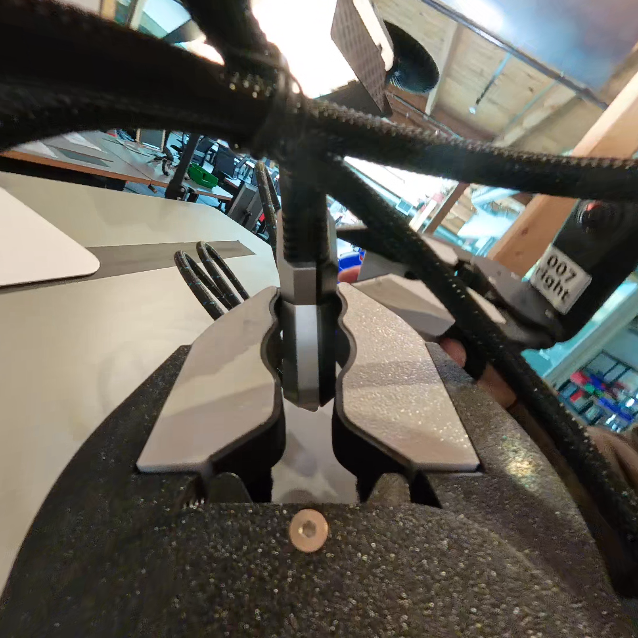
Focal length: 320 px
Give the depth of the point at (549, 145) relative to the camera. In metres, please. 4.421 metres.
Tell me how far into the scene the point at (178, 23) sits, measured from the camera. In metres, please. 4.825 metres.
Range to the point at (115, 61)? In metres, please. 0.042 metres.
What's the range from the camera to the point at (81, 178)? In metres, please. 1.659 metres.
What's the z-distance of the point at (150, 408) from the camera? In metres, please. 0.073 metres.
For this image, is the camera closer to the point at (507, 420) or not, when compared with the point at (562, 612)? Nope.
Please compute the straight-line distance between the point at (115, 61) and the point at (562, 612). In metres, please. 0.095 metres.
